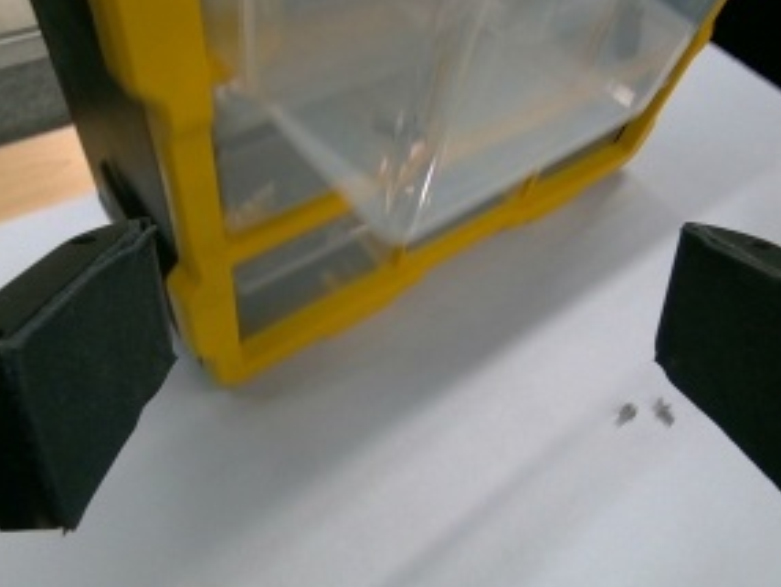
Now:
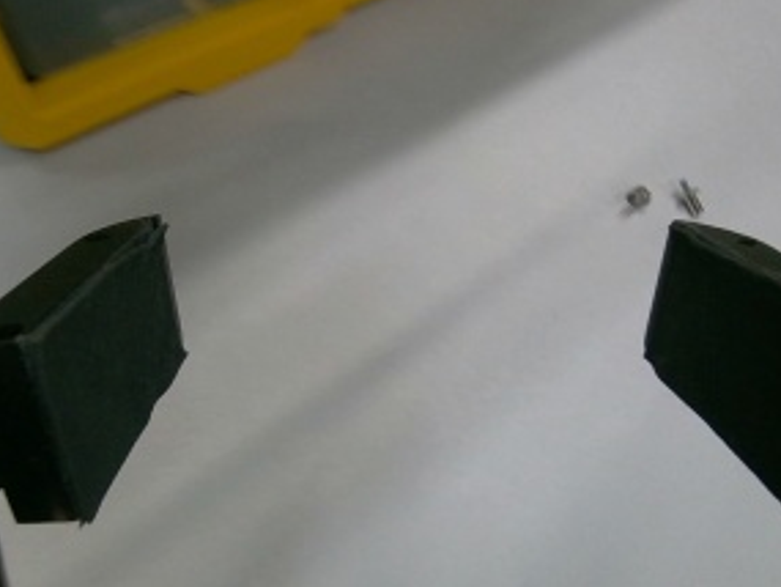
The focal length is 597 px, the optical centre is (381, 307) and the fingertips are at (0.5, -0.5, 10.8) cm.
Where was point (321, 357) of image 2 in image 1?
[417, 530]
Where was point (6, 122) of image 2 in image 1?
[226, 368]
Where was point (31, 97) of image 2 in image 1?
[240, 351]
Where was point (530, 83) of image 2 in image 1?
[550, 321]
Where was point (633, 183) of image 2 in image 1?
[624, 400]
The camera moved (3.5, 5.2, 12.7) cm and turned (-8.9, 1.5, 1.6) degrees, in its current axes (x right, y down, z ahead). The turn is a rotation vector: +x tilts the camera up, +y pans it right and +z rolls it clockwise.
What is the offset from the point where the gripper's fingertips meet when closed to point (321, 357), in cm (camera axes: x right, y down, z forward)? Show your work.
In image 1: (417, 530)
Lens distortion: small
Corrected for the turn = (417, 530) rotated by (8.9, -1.5, -1.6) degrees = (405, 428)
Parallax in x = 405 − 321 = 84 px
Pixels from centre = 405 − 381 = 24 px
Depth = (focal length × move right − pixels from centre × move ahead) ÷ parallax = (597 × 3.5 − 24 × 12.7) ÷ 84 = (2089.5 − 304.8) ÷ 84 = 1784.7 ÷ 84 = 21.2 cm
Right of the camera = (x − centre x) × depth ÷ focal length = (321 − 381) × 21.2 ÷ 597 = -2.1 cm
Down from the camera = (y − centre y) × depth ÷ focal length = (357 − 307) × 21.2 ÷ 597 = 1.8 cm
From the fingertips = (right, down, depth) − fingertips = (-2.1, 1.8, 21.2) − (0.5, -0.5, 10.8) = (-2.6, 2.3, 10.4) cm
Between the fingers? no
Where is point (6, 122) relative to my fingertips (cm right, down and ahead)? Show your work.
In image 1: (226, 368)
Lens distortion: small
Corrected for the turn = (226, 368) rotated by (8.9, -1.5, -1.6) degrees = (210, 280)
Parallax in x = 210 − 6 = 204 px
Pixels from centre = 210 − 381 = -171 px
Depth = (focal length × move right − pixels from centre × move ahead) ÷ parallax = (597 × 3.5 − (-171) × 12.7) ÷ 204 = (2089.5 − (-2171.7)) ÷ 204 = 4261.2 ÷ 204 = 20.9 cm
Right of the camera ≈ -13.3 cm
Down from the camera ≈ -6.6 cm
From the fingertips = (right, down, depth) − fingertips = (-13.3, -6.6, 20.9) − (0.5, -0.5, 10.8) = (-13.8, -6.1, 10.1) cm
Between the fingers? no
